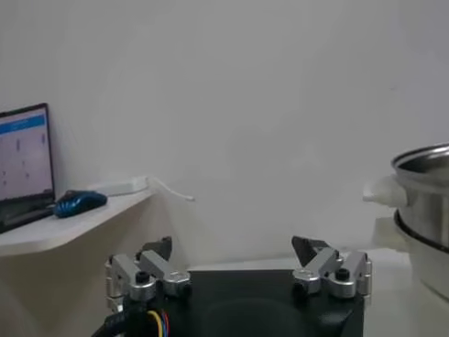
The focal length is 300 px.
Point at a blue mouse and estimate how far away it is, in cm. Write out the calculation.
Position in the image: (79, 201)
Edge pixels: (53, 209), (101, 192)
Apparent size = √((101 - 53)² + (209 - 192)²) = 51 px
Actual size ≈ 8.3 cm
Distance from the camera = focal length · actual size / apparent size = 300 · 8.3 / 51 = 48.8 cm
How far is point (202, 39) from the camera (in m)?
0.65
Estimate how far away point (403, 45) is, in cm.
57.6
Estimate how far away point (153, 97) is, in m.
0.69
